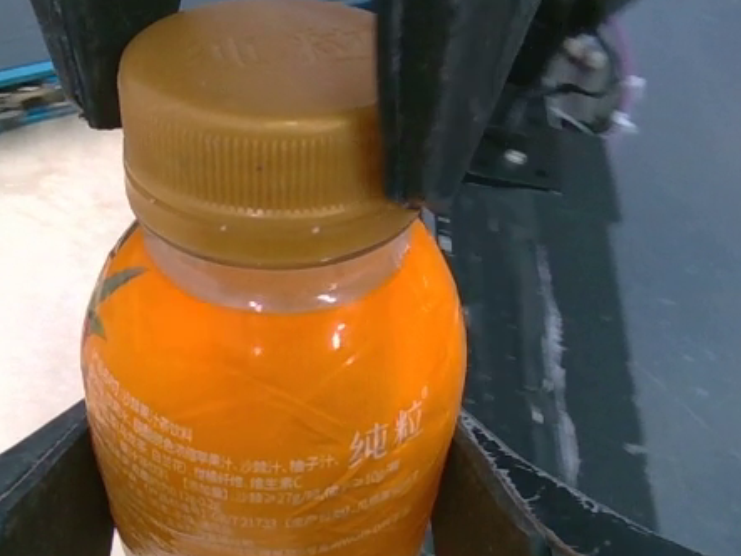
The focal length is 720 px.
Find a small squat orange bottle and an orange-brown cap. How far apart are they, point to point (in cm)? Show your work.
Small squat orange bottle: at (276, 339), depth: about 9.3 cm
Orange-brown cap: at (253, 148), depth: about 7.7 cm
Offset across the image: about 2.1 cm
Depth offset = 9.3 - 7.7 = 1.6 cm
Straight-line distance = sqrt(offset across the image^2 + depth offset^2) = sqrt(2.1^2 + 1.6^2) = 2.6 cm
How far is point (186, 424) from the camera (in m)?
0.10
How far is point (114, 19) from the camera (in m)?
0.09
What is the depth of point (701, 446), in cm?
40.6
